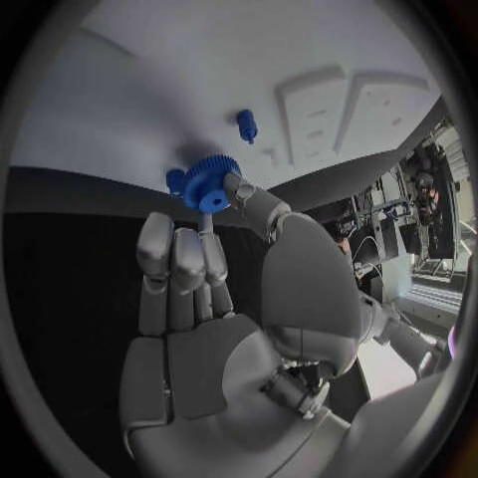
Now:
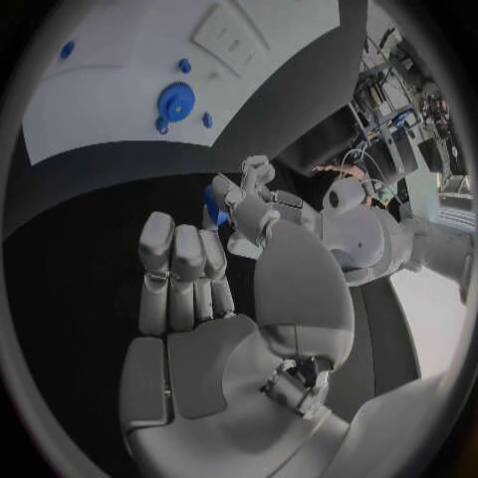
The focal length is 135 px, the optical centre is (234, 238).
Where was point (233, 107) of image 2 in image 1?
[265, 184]
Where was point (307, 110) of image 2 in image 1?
[322, 196]
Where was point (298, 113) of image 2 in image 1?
[314, 197]
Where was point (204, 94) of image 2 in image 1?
[246, 165]
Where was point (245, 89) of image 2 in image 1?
[287, 173]
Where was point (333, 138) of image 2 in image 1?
[326, 211]
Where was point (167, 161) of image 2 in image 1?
[167, 210]
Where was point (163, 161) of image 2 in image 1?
[163, 209]
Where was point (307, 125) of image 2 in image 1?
[314, 205]
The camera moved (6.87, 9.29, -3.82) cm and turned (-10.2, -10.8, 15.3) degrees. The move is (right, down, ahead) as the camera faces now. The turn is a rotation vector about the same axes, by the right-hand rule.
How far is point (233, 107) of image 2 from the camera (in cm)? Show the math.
Same point in image 1: (265, 184)
Lens distortion: too large to triangulate
Depth ≈ 23.2 cm
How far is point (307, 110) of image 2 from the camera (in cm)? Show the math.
Same point in image 1: (322, 196)
Lens distortion: too large to triangulate
Depth ≈ 34.3 cm
